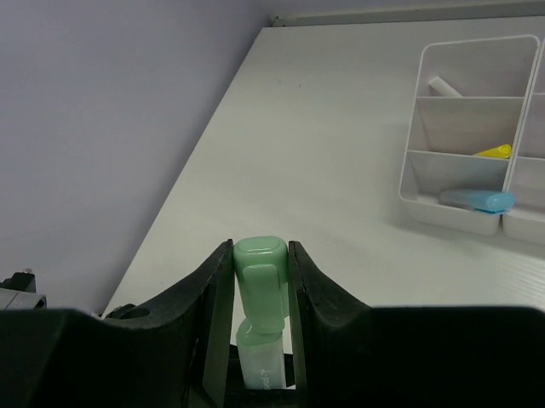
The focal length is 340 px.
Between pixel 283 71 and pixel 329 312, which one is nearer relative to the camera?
pixel 329 312

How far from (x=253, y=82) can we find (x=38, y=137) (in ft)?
1.262

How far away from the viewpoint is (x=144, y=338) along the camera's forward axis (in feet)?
0.147

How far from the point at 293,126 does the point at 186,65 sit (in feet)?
0.839

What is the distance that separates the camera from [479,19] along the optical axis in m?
0.466

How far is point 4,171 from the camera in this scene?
0.490 metres

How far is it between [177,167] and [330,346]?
696 mm

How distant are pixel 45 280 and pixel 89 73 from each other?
0.359 metres

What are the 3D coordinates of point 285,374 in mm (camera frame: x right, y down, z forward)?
(7, 98, 195)

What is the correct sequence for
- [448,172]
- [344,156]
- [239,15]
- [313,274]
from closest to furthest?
[313,274], [448,172], [344,156], [239,15]

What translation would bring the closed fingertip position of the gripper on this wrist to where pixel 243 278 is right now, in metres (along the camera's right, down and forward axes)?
(-0.007, 0.010, -0.013)

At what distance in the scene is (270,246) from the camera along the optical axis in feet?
0.446

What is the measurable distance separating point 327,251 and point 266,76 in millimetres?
385

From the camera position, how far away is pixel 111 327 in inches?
1.61

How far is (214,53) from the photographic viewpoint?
68.2 cm

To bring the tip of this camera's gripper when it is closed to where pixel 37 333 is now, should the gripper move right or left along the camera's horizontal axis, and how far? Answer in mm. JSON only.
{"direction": "left", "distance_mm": 18}

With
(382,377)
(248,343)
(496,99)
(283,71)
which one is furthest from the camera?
(283,71)

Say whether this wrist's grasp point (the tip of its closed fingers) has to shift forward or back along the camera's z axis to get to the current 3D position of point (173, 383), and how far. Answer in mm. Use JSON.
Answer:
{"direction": "back", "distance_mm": 89}

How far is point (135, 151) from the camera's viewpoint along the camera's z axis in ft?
2.054

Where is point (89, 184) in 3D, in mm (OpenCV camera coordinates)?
(-322, -39, 584)

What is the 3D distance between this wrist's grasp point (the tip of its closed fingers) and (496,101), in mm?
283

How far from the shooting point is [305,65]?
61.3cm

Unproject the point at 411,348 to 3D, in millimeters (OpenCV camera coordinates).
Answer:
(13, 13, 31)

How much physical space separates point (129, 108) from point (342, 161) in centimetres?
38.7

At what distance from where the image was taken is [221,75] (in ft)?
2.330

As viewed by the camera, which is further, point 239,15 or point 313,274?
point 239,15

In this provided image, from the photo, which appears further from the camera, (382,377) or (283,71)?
(283,71)
